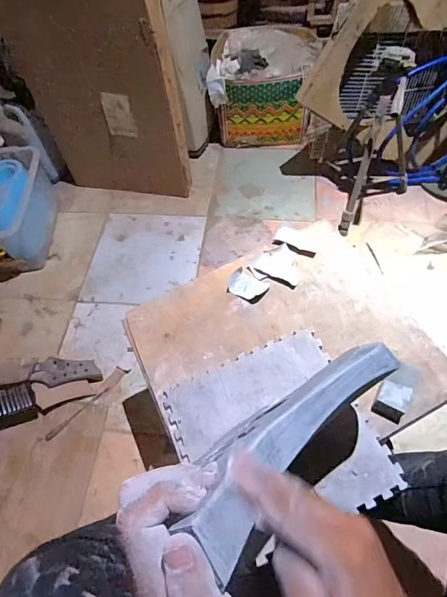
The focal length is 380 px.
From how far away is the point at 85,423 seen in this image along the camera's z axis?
1.09 m

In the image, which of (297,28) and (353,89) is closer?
(353,89)

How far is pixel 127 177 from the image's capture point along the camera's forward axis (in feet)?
4.86

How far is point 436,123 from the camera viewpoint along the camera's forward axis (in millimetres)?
1327

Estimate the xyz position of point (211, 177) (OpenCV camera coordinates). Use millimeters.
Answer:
(-47, -482, 1523)

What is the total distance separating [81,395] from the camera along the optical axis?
3.644 ft

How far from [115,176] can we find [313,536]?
1493 millimetres

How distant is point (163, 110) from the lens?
123.2 cm

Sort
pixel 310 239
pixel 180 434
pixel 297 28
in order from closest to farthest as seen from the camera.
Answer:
1. pixel 180 434
2. pixel 310 239
3. pixel 297 28

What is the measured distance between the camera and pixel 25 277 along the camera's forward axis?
1337mm

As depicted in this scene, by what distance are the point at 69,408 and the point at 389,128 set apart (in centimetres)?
131.9

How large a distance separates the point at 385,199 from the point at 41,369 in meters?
1.31

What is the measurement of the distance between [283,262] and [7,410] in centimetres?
85.7

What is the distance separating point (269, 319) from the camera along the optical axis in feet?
2.49

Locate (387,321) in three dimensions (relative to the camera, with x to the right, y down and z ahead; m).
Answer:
(0.317, 0.044, 0.735)

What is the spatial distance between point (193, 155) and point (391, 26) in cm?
79.0

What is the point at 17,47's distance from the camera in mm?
1306

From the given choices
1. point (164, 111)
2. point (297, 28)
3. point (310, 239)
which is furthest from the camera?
point (297, 28)

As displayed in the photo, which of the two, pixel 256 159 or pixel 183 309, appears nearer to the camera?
pixel 183 309

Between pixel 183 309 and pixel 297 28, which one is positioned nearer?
pixel 183 309

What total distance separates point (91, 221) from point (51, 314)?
391 millimetres

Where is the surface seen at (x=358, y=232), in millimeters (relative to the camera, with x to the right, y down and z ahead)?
(475, -231, 1336)

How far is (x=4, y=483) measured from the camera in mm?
1013
